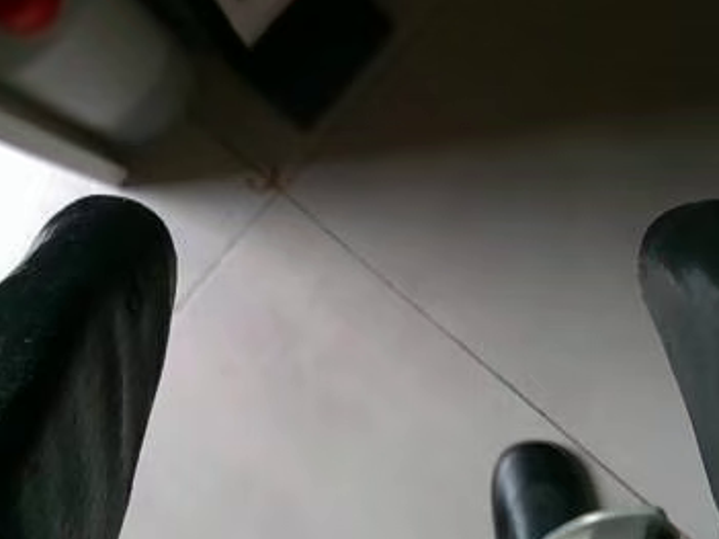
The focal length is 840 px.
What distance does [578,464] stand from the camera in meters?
0.637

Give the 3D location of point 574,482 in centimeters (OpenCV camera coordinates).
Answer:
(14.3, 14.3, 57.3)

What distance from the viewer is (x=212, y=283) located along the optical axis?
2.216 ft

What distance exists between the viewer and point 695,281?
3.37 inches

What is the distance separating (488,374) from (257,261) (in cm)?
20.1

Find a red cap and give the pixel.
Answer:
(25, 9)

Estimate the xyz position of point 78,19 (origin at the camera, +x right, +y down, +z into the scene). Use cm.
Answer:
(-16.7, -14.8, 48.9)

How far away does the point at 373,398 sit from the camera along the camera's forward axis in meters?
0.655

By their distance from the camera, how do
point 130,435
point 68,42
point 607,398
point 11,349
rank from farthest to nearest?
point 607,398 > point 68,42 > point 130,435 > point 11,349

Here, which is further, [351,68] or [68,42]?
[351,68]

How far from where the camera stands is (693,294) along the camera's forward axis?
8.7cm

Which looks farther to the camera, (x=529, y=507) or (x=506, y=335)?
(x=506, y=335)

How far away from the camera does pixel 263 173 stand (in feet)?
2.208

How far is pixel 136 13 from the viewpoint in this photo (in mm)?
534

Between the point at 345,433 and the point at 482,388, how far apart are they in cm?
11.0

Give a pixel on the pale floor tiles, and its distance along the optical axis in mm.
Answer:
[353,335], 659 mm

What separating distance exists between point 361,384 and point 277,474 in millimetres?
94

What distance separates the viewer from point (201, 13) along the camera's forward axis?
533 millimetres

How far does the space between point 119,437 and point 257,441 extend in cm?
59.4
